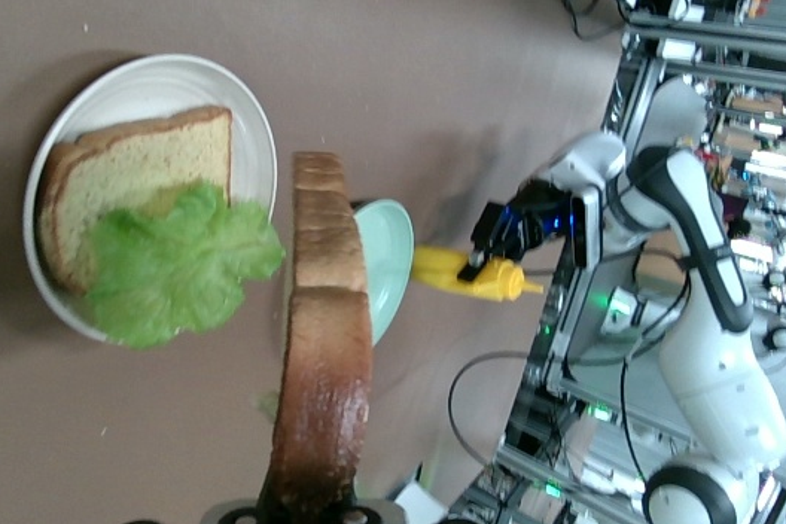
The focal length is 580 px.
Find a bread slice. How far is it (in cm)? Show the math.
Pixel: (133, 164)
Opposite edges: (40, 239), (228, 110)
Size in the image = sqrt((228 - 40)^2 + (239 - 110)^2) = 228 px
Real size ≈ 15.6 cm
Distance = focal length * real size / size in the image = 580 * 15.6 / 228 = 39.7 cm
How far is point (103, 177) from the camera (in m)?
0.355
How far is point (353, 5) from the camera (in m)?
0.528
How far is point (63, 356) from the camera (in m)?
0.401
